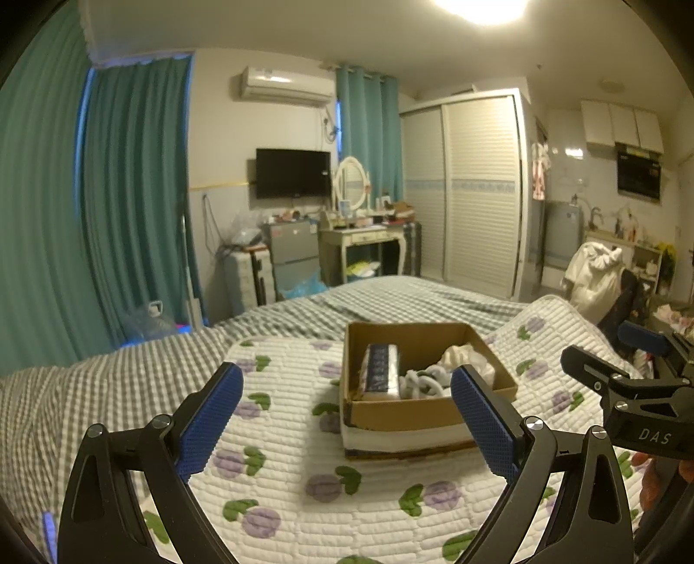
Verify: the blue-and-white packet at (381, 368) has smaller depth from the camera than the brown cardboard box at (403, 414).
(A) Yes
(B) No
B
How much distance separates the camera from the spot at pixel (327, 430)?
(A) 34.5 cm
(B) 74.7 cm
A
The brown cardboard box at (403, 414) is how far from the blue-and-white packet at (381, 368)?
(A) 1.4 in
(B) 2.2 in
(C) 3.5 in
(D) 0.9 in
C
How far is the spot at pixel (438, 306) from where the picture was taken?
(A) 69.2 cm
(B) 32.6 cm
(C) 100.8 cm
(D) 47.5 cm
A
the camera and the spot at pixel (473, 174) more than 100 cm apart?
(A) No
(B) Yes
B
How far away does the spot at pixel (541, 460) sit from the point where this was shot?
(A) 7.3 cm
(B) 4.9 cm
B
